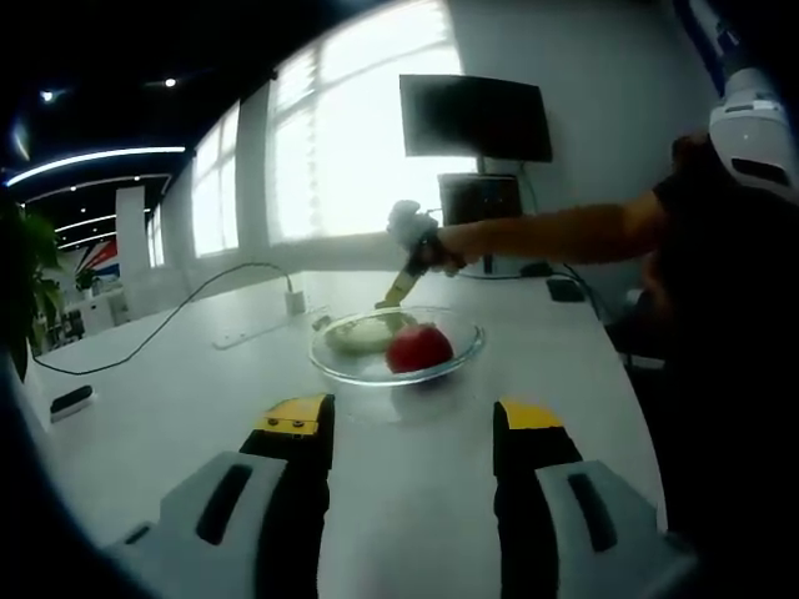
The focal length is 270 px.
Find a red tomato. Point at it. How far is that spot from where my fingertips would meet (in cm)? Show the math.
Where the fingertips would meet: at (403, 393), depth ≈ 12.4 cm
Red tomato: at (420, 346), depth ≈ 25.6 cm
Ahead = object depth − fingertip depth = 25.6 − 12.4 = 13.2 cm
Right of the fingertips ≈ 1.4 cm
Down from the fingertips ≈ 0.3 cm
Total distance = √(ahead² + right² + down²) = √(13.2² + 1.4² + 0.3²) = 13.3 cm
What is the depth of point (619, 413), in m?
0.163
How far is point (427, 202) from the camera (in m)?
1.456
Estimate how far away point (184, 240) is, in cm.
337.5
